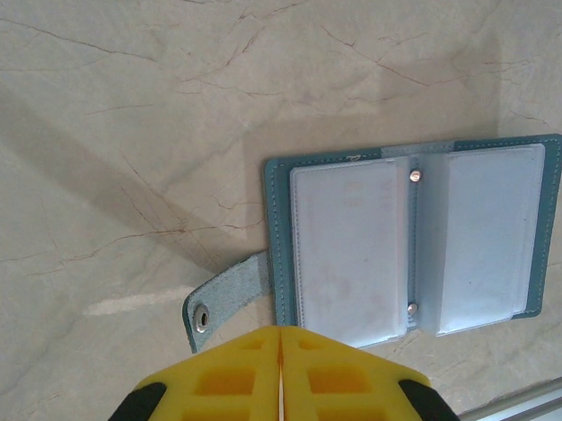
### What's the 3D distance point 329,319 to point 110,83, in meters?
0.137m

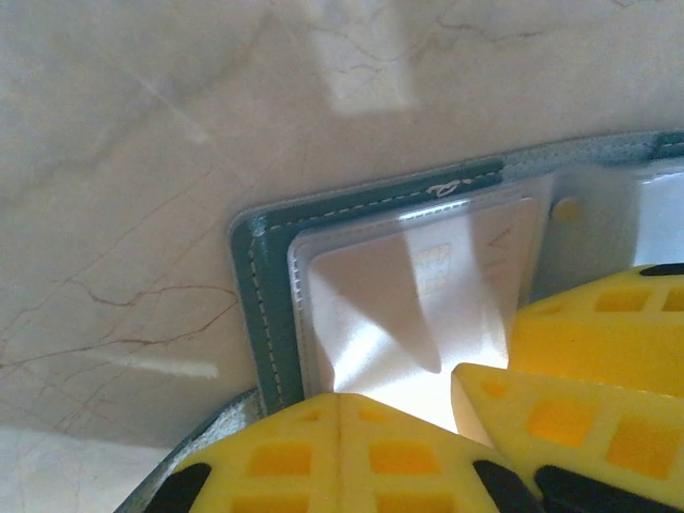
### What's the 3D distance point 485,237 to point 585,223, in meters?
0.029m

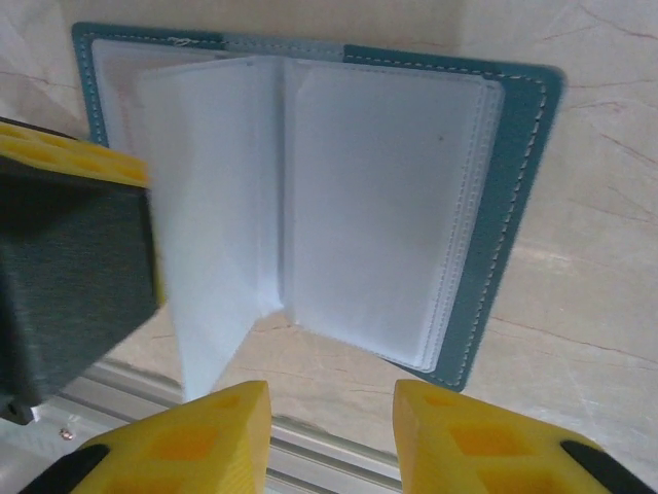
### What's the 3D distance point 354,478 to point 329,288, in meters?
0.121m

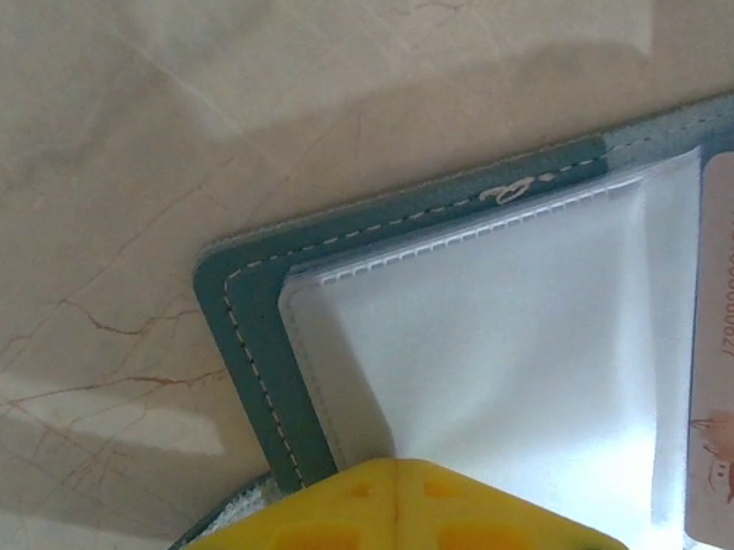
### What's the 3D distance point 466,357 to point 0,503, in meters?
0.072m

